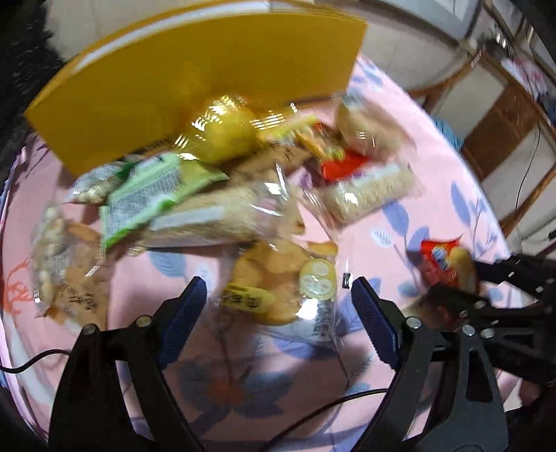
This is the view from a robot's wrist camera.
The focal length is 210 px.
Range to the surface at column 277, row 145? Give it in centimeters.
About 14.3 cm

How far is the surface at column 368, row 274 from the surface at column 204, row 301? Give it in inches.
About 4.5 in

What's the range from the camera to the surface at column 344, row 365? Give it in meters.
About 0.117 m

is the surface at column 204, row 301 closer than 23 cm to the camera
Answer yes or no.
Yes

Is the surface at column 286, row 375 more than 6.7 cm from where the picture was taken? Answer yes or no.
Yes

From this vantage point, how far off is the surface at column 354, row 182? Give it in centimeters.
About 15.3 cm

